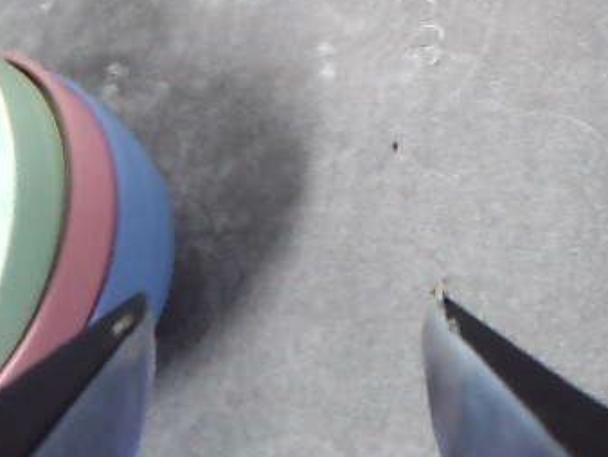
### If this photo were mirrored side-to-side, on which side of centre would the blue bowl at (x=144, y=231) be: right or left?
Right

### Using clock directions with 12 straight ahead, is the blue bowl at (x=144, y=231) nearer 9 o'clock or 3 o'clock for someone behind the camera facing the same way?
9 o'clock

